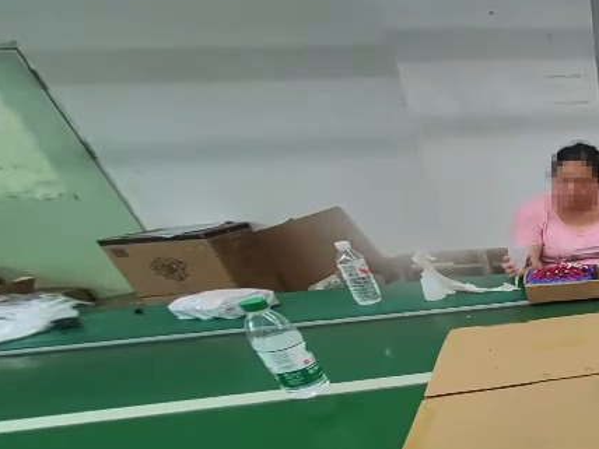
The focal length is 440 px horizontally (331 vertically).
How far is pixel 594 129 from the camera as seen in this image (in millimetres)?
2276

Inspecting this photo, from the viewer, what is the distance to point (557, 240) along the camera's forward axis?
1.423 m

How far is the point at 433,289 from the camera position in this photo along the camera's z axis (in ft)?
4.251

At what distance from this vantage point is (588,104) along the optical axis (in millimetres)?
2266

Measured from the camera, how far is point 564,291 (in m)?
0.976
